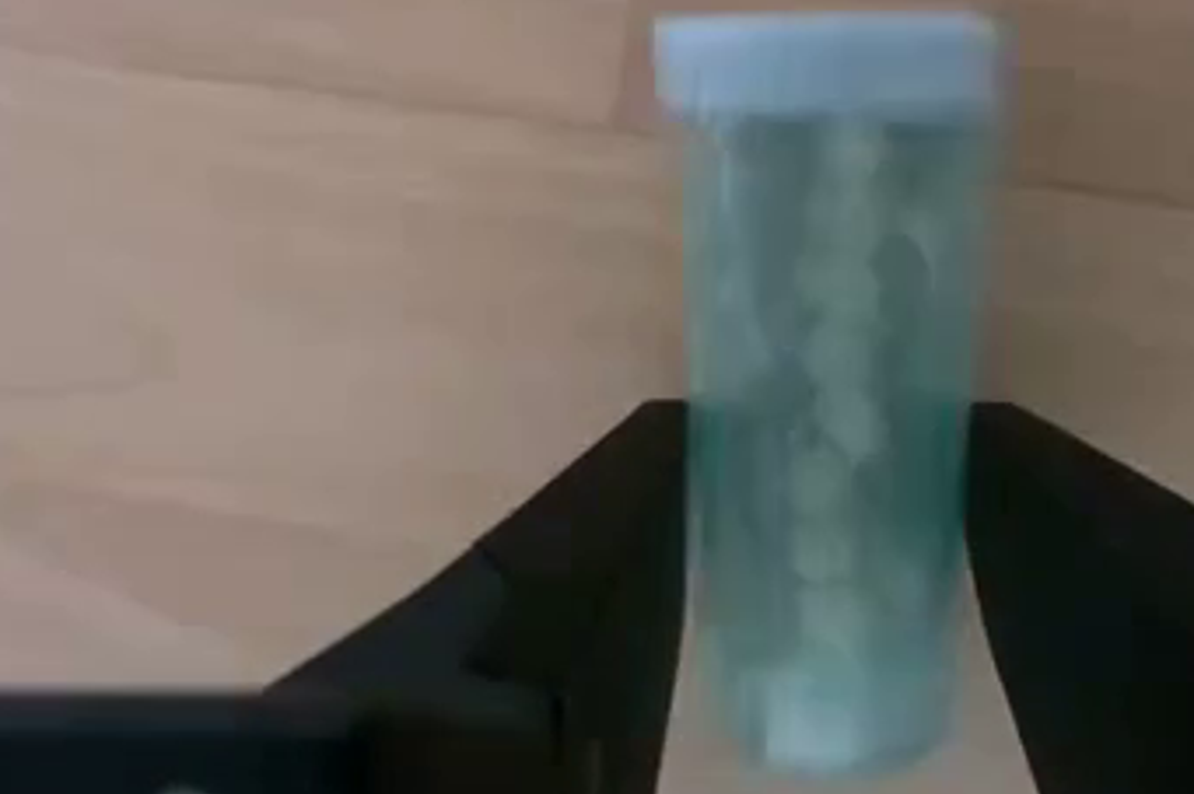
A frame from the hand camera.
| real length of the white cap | 30 millimeters |
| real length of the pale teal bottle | 71 millimeters |
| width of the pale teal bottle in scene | 26 millimeters |
